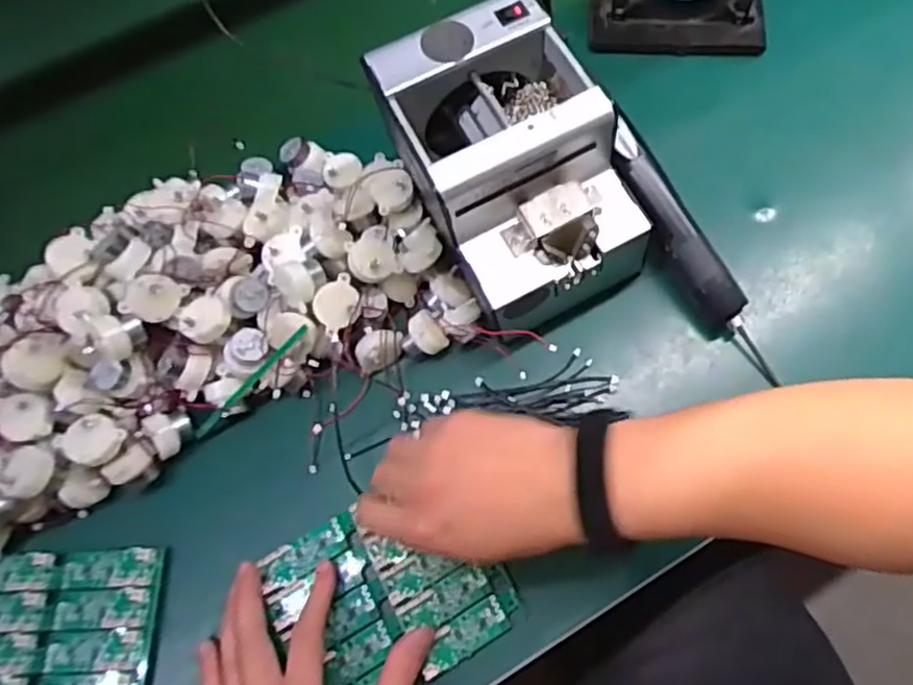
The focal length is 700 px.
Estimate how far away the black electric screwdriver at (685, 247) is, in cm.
52.4
